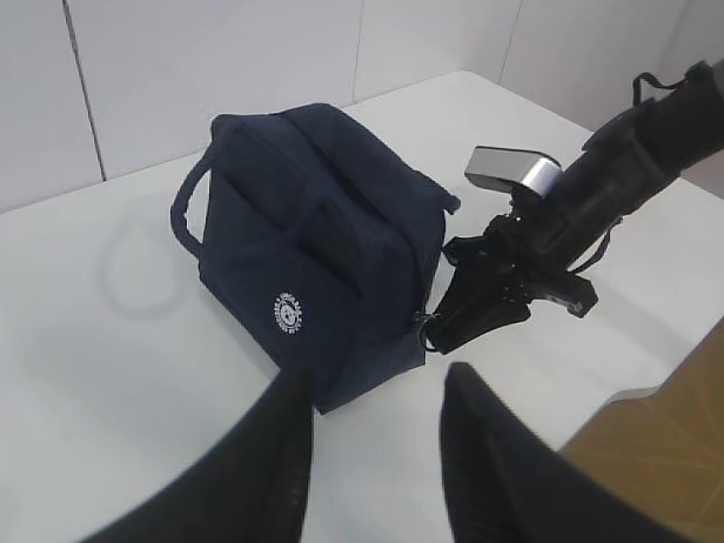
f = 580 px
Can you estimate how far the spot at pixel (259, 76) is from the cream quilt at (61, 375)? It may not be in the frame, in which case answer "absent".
absent
please estimate depth for the spot at pixel (433, 518)
The distance between the lens and the spot at pixel (433, 518) is 450 mm.
How far off is the spot at pixel (65, 361) from whoever took this picture?
In camera coordinates, the spot at pixel (65, 361) has a depth of 509 mm.
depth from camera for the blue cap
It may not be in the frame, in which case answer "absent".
absent
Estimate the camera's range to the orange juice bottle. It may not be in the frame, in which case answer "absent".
absent
